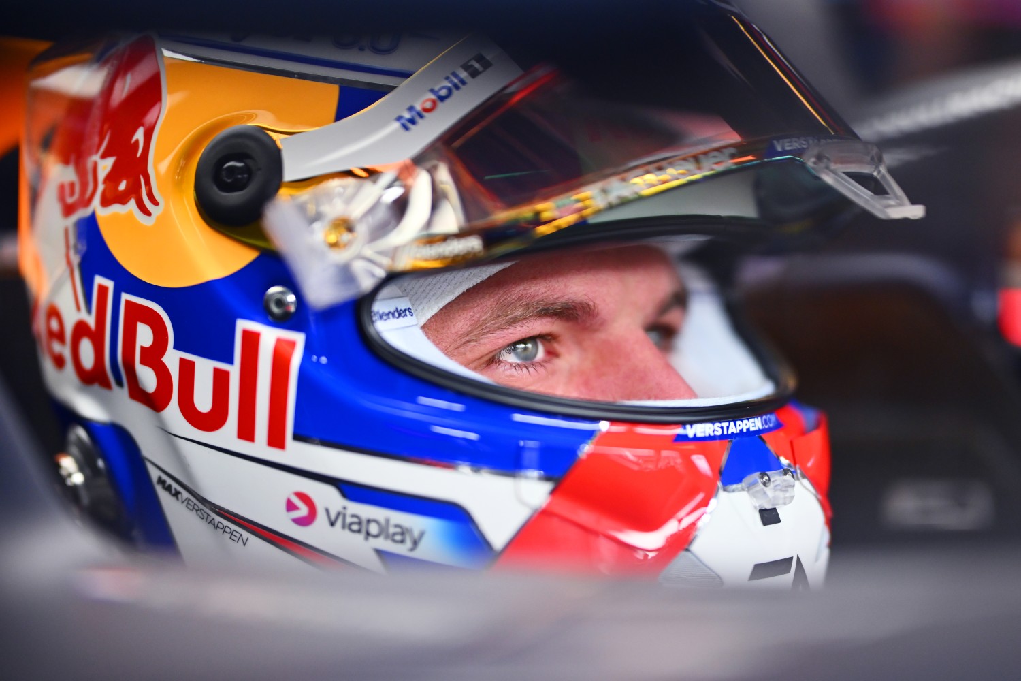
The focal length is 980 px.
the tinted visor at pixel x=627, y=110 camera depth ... 42 centimeters.
